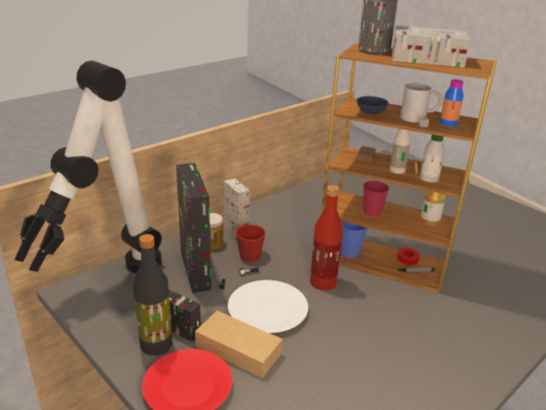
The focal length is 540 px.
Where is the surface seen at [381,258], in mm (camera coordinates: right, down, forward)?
(326, 162, 1625)

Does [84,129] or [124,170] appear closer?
[84,129]

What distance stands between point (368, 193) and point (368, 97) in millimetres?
263

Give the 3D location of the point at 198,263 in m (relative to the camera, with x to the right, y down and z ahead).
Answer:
(-0.197, 0.154, 1.418)

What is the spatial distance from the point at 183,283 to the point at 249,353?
0.364m

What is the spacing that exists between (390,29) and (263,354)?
832 millimetres

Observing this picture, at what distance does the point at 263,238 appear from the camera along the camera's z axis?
156.5cm

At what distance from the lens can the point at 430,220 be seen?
150.3 centimetres

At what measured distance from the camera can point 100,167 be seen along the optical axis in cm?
166.9

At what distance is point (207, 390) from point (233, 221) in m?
0.617

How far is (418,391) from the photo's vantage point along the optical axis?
3.916 ft

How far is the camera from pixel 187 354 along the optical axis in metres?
1.240

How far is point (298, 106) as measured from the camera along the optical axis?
7.175ft

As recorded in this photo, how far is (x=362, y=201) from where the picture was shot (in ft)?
5.319

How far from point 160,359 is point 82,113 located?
1.934 ft

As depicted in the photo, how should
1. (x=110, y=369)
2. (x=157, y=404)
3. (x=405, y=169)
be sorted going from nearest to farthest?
(x=157, y=404) < (x=110, y=369) < (x=405, y=169)

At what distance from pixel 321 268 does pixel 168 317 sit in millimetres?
441

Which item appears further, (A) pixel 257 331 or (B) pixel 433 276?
(B) pixel 433 276

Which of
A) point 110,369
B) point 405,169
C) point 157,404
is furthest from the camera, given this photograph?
point 405,169

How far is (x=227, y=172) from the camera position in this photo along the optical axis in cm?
205.5

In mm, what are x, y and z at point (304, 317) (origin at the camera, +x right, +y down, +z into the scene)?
(79, 284, 1364)

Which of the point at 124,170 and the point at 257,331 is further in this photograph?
the point at 124,170

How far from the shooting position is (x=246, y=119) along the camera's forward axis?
2.025m
